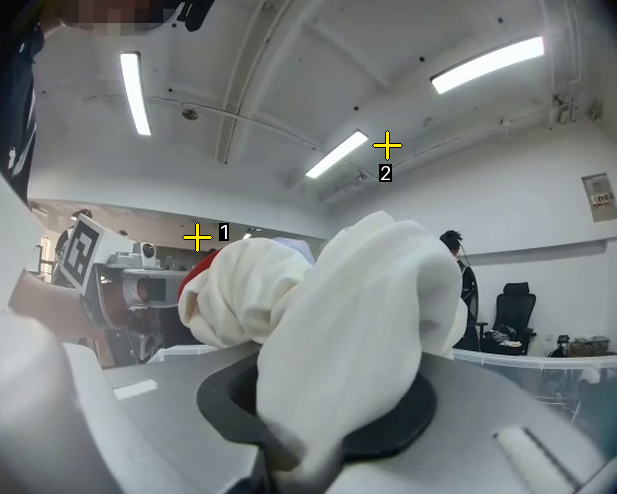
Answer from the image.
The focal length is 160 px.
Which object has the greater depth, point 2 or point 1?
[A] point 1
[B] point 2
A
